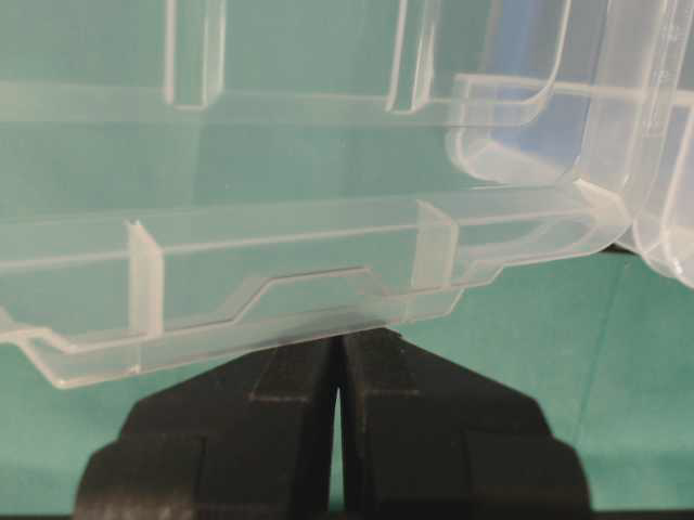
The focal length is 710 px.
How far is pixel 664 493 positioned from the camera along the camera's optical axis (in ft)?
1.479

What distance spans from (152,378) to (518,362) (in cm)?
19.9

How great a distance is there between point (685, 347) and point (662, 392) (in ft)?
0.102

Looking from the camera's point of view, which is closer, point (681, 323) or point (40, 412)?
point (40, 412)

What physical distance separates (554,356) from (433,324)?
0.262 ft

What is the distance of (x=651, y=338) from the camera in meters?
0.414

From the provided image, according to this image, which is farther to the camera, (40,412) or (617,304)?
(617,304)

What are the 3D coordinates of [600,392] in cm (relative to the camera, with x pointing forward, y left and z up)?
(41.6, -15.2, -7.3)

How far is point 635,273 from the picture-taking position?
0.397 m

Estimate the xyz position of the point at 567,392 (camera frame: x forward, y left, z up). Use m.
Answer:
(0.410, -0.131, -0.072)

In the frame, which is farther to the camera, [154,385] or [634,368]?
[634,368]

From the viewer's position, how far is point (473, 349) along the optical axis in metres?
0.386

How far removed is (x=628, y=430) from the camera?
16.91 inches

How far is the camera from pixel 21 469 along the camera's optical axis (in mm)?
345

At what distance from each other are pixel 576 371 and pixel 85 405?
10.57 inches

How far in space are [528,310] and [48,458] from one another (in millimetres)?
260

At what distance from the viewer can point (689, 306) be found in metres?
0.413

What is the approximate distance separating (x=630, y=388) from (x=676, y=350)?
35mm

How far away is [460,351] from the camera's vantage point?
0.384 m

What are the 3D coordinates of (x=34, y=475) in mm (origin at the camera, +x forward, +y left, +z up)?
(347, 152, -101)

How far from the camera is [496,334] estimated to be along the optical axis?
387 mm
